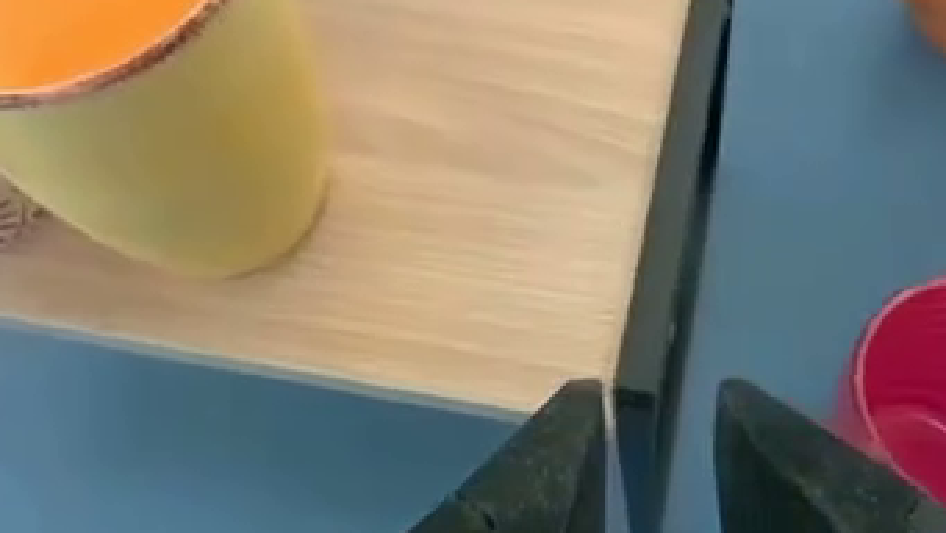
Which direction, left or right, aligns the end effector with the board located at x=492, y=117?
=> Left
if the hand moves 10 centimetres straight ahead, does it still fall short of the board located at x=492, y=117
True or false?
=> True
